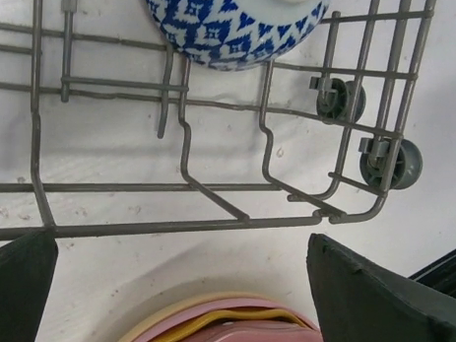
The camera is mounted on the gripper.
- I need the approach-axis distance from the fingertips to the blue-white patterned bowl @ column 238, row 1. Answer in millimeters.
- 111 millimeters
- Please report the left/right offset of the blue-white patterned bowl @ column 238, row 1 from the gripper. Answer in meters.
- 0.024 meters to the right
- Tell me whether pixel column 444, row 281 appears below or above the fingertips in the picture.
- below
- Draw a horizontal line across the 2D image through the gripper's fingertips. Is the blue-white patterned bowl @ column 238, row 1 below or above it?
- above
